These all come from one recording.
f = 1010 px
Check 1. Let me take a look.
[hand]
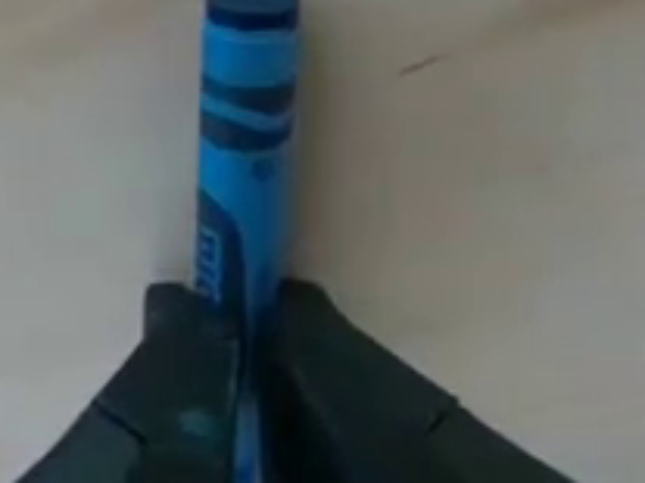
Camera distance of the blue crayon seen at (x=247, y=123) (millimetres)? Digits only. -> 84
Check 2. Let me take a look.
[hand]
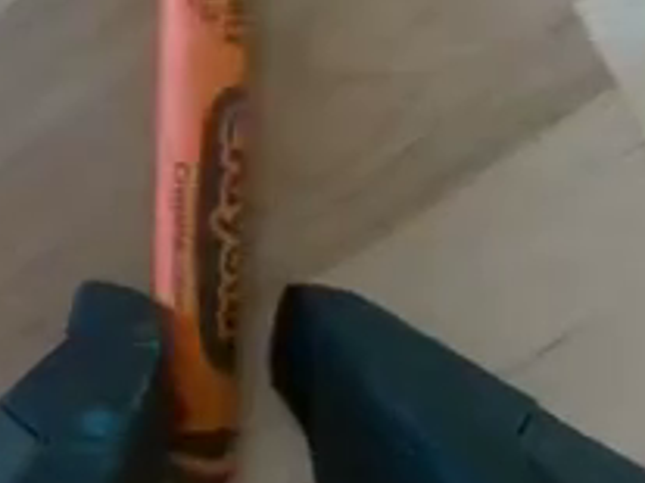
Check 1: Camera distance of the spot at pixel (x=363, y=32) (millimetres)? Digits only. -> 85
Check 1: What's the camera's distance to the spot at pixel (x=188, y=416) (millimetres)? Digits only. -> 72
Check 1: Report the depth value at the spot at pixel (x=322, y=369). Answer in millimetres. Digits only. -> 83
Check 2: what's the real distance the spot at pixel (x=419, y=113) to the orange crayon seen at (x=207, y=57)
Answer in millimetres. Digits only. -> 21
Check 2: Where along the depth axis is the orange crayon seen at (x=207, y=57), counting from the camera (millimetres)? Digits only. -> 91
